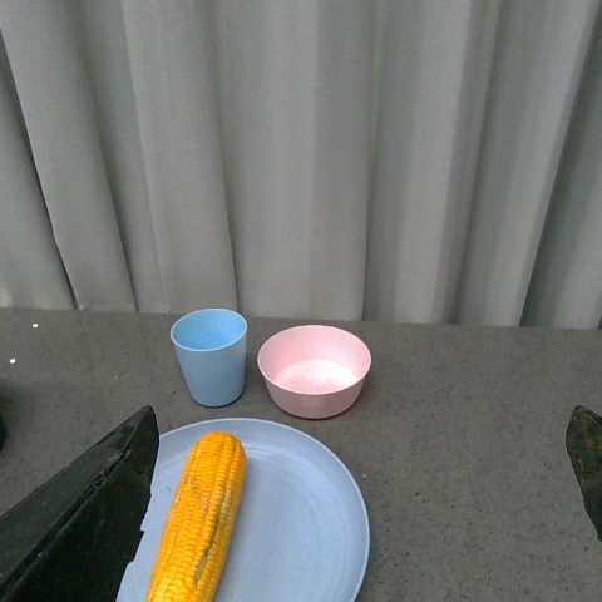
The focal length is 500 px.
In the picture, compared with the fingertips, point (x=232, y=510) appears lower.
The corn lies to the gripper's left.
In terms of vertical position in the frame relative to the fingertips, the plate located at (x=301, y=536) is further down.
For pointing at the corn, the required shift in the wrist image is down.
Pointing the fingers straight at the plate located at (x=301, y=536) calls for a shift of 0.017 metres to the left and 0.284 metres down.
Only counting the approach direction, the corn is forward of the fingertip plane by 0.138 metres.
